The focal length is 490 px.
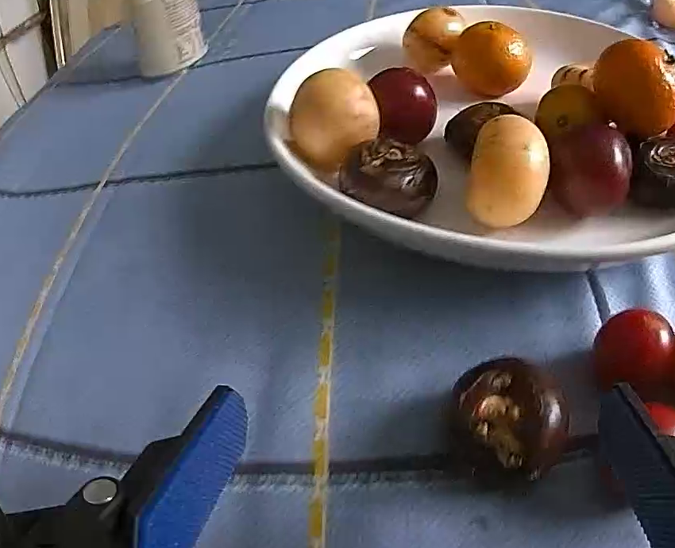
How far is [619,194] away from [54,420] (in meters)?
0.25

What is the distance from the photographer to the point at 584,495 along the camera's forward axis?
127 millimetres

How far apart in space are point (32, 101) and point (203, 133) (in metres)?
0.26

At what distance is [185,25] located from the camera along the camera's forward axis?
1.167 ft

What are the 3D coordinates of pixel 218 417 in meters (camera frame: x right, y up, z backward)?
(-0.028, -0.033, -0.108)

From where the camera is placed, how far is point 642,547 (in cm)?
11.0

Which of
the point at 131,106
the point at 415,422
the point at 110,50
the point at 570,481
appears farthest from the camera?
the point at 110,50

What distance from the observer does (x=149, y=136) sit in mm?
310

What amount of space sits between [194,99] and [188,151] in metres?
0.07

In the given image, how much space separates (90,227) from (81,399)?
11.1 centimetres

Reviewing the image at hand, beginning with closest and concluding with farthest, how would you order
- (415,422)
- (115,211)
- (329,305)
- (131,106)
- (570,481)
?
(570,481), (415,422), (329,305), (115,211), (131,106)

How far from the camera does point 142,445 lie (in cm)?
16.5

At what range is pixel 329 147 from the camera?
210mm

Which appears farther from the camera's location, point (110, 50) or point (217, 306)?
point (110, 50)

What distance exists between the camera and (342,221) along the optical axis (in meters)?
0.22

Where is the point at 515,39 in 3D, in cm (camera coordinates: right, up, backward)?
(9.7, 13.4, -24.1)

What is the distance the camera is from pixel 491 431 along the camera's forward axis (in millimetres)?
128

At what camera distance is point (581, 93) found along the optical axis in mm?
191

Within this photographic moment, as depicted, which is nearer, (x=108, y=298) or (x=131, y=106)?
(x=108, y=298)

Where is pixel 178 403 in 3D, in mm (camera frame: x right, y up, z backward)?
(-62, -49, -175)

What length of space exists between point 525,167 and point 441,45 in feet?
0.46

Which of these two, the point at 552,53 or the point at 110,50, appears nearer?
the point at 552,53

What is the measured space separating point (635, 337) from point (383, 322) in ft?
0.30
